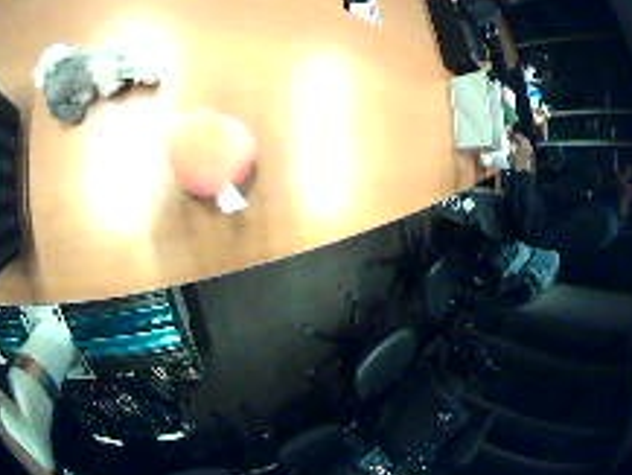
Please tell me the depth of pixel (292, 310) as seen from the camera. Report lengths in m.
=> Estimated at 1.424 meters.
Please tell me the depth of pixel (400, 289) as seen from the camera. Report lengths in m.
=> Estimated at 2.048 meters.
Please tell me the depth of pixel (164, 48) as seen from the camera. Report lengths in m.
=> Estimated at 0.229 meters.
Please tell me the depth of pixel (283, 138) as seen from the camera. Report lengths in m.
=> Estimated at 0.393 meters.
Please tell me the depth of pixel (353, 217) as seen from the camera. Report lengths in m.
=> Estimated at 0.531 meters.
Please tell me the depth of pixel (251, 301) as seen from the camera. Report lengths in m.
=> Estimated at 1.258 meters.
